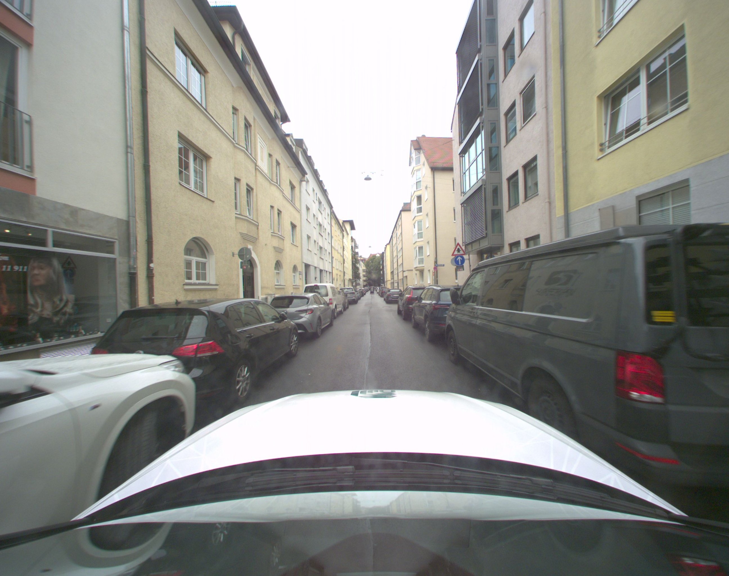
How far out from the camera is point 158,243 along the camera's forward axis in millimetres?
7686

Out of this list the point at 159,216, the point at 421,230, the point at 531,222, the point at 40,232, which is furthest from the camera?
the point at 421,230

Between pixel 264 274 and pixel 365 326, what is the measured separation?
24.5ft

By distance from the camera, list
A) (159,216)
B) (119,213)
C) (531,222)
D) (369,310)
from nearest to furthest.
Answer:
(119,213)
(159,216)
(531,222)
(369,310)

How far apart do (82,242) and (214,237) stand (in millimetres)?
4226

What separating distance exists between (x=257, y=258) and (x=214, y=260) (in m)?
3.98

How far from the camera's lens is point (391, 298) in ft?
84.6

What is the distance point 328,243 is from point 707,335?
122ft

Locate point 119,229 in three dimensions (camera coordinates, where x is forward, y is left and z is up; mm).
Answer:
(6501, 5974, 1339)

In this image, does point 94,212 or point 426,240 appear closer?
point 94,212

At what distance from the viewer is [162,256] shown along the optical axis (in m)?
7.79

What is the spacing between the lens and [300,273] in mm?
22832

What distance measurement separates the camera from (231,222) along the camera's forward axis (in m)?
11.8

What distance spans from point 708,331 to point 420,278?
30.4m

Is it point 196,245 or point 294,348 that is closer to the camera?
point 294,348

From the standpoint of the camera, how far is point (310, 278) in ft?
87.2

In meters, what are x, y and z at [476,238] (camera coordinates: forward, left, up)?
(12.67, -4.94, 2.19)

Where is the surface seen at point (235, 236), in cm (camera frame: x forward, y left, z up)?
(1208, 593, 217)

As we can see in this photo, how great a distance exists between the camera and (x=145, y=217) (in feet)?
23.8

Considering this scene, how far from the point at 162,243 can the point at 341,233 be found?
4959cm

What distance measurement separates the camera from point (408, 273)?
4256cm

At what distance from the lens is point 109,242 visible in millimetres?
6429

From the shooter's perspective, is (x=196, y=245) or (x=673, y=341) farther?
(x=196, y=245)
